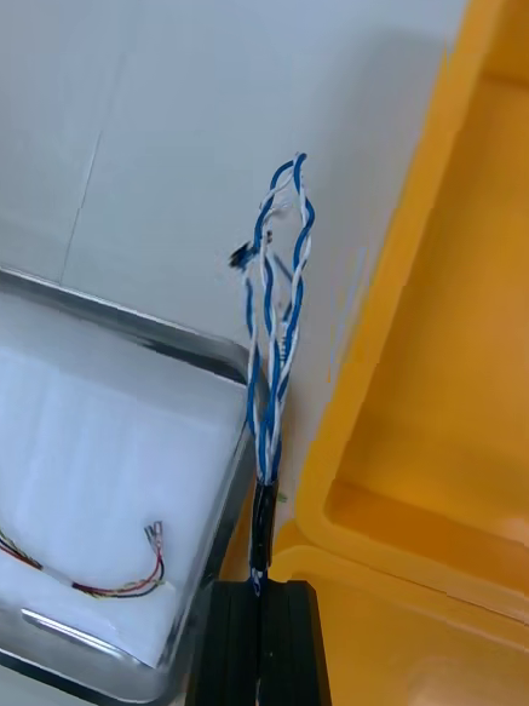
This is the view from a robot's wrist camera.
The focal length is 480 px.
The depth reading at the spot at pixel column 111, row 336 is 320mm.
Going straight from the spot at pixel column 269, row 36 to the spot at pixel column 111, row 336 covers 216mm.
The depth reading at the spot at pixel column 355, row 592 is 315mm.
